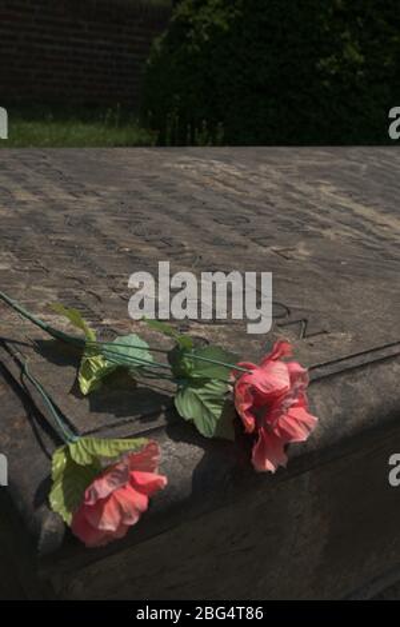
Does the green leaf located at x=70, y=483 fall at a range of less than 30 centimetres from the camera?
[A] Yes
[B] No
B
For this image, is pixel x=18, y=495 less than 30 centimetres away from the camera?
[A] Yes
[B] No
B
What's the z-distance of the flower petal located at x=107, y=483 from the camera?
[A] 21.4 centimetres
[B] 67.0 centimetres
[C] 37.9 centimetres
B
